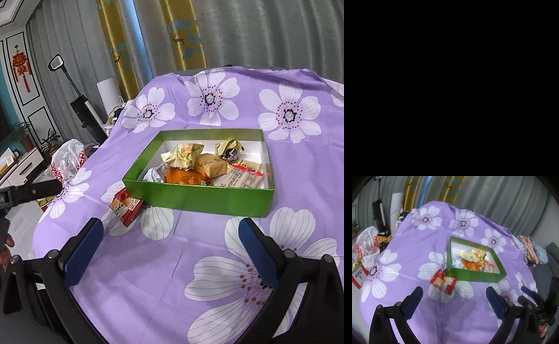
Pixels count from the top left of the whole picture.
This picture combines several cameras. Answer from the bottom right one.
I need the depth offset of point (497, 268) relative to point (418, 327), please.
0.231 m.
What's the distance to the purple cloth located at (410, 256) from the camera position?
0.286 m.
Which one is deeper in the image, point (501, 215) or point (458, 292)?
Point (501, 215).
